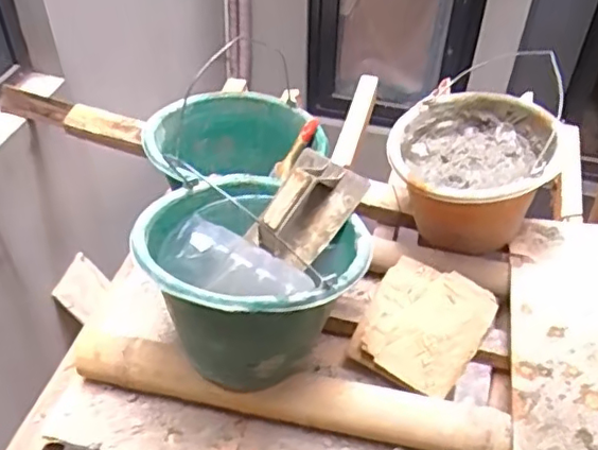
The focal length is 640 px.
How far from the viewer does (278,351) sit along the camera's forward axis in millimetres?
735

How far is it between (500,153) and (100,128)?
68.9cm

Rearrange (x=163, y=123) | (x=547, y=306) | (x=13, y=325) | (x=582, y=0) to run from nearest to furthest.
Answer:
(x=547, y=306) < (x=163, y=123) < (x=13, y=325) < (x=582, y=0)

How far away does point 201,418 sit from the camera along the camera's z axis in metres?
0.812

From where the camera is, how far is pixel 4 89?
133.1 centimetres

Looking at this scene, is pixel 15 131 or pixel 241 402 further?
pixel 15 131

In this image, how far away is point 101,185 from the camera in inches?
59.91

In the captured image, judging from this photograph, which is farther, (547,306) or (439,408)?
(547,306)

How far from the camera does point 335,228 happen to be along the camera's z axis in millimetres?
794

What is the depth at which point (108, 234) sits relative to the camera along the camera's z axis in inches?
64.51

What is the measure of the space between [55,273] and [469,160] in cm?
115.1

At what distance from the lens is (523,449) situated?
2.350 ft

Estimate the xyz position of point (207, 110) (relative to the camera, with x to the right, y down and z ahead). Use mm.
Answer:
(-149, -185, 1035)

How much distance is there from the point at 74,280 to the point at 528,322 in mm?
1216

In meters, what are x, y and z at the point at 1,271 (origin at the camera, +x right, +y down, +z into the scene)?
(-0.672, 0.104, 1.443)

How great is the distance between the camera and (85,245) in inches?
64.86

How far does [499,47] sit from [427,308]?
60.14 inches

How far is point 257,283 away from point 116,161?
0.866 meters

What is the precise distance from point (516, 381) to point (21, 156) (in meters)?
1.073

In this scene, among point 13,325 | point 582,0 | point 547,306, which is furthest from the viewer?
point 582,0

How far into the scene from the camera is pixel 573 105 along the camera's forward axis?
7.724 ft

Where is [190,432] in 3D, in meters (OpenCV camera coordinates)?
(-0.137, 0.261, 0.805)

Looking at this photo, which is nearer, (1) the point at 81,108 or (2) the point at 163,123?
(2) the point at 163,123
